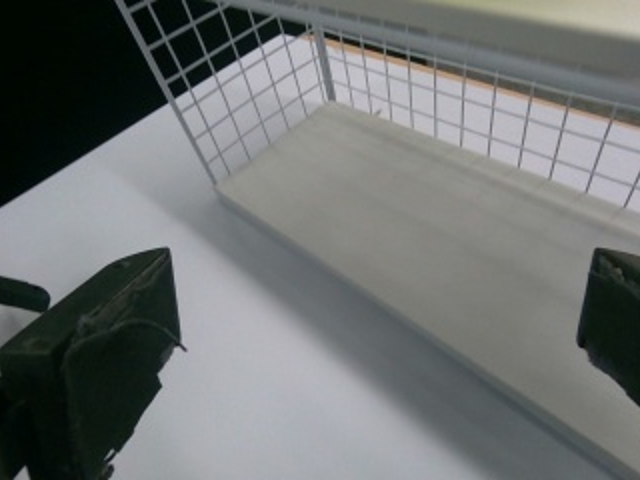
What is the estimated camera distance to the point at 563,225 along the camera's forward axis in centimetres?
28.1

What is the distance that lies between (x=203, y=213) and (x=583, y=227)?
0.302 metres

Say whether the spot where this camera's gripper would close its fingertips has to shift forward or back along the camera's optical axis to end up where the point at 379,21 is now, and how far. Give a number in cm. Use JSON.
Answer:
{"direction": "forward", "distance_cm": 2.7}

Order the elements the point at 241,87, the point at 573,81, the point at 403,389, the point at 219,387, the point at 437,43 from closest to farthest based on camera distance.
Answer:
the point at 573,81 < the point at 437,43 < the point at 403,389 < the point at 219,387 < the point at 241,87

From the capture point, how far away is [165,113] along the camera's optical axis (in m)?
0.528

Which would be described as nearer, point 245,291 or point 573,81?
point 573,81

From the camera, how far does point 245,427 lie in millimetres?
260

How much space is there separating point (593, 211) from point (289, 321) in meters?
0.218

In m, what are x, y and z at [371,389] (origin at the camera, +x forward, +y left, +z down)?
(0.257, -0.031, 0.088)

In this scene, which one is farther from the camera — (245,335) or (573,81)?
(245,335)

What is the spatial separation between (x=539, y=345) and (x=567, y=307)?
0.101ft

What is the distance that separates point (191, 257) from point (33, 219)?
199 mm

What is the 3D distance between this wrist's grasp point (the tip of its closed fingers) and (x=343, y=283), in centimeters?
20.0

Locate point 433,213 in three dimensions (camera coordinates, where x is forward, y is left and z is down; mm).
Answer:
(313, -83, -20)

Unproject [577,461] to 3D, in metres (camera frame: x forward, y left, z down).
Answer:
(0.209, -0.128, 0.110)

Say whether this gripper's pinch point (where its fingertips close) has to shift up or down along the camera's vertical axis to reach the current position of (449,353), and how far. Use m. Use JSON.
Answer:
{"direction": "down", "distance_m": 0.059}

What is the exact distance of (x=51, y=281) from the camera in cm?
38.0

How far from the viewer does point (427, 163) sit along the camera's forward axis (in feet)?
1.151

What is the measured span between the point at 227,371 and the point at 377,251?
0.128 metres

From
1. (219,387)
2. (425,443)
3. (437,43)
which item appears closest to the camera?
(437,43)

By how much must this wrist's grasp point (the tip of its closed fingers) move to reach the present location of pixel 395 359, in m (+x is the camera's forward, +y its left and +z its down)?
(0.153, -0.032, 0.067)

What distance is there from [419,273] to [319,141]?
17.6 cm

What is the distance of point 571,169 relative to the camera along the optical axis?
13.22 inches

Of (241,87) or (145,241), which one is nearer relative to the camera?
(145,241)

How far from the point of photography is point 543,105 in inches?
15.44

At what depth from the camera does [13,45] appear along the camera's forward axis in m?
0.717

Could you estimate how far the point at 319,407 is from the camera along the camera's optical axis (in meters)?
0.257
